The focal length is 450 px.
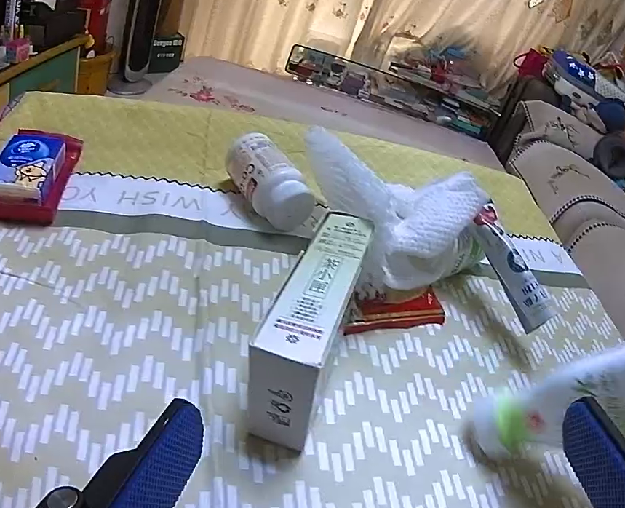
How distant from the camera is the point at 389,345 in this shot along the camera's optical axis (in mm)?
294

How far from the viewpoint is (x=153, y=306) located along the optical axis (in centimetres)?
26.9

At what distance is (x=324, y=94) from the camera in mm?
2335

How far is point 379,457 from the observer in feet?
0.744

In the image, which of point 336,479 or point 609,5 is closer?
point 336,479

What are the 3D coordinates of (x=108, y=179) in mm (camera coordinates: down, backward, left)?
(-65, -354, 177)

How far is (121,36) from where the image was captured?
2133mm

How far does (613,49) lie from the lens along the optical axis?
227.3cm

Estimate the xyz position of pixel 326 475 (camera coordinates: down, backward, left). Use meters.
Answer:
(0.114, -0.212, -0.005)

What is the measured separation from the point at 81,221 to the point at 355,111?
210.0 centimetres

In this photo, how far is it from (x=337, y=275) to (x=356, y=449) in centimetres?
9.6

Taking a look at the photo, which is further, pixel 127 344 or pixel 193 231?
pixel 193 231

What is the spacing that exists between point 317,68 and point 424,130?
2.439 feet

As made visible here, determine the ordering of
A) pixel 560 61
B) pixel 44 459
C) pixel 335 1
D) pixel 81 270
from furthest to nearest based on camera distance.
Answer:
pixel 335 1
pixel 560 61
pixel 81 270
pixel 44 459

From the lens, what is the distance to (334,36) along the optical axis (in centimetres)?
267.8

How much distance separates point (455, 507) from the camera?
20.9 centimetres

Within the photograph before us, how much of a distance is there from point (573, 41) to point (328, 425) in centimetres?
311.9

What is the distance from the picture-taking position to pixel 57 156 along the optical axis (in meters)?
0.326

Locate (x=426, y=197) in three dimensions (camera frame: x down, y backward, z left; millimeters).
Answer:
(-42, -318, -83)

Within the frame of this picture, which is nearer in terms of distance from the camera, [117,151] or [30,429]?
[30,429]

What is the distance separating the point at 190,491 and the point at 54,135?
13.13 inches

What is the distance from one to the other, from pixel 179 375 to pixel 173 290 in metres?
0.066

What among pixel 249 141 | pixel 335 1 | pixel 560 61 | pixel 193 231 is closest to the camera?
pixel 193 231
